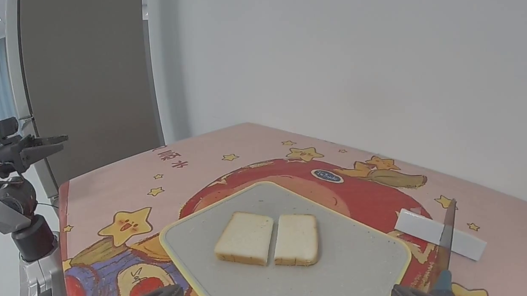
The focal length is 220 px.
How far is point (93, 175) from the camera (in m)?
0.41
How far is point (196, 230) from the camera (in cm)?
26.7
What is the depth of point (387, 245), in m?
0.24
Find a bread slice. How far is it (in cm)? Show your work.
Location: (245, 239)
Edge pixels: (221, 234), (270, 241)
Span in the image = √((270 − 221)² + (241 − 234)²) = 49 px
Actual span ≈ 5.7 cm
Distance from the camera = focal length × actual span / span in the image = 220 × 5.7 / 49 = 25.6 cm
